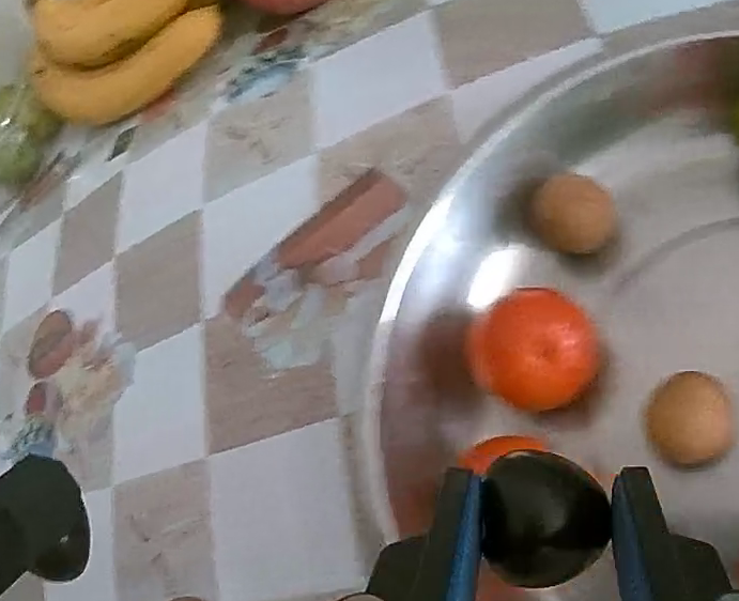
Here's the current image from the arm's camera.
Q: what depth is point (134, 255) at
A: 34.0 centimetres.
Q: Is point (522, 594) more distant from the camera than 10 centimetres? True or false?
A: True.
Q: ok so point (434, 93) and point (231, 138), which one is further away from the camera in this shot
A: Point (231, 138).
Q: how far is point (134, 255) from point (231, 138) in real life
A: 8.0 centimetres.
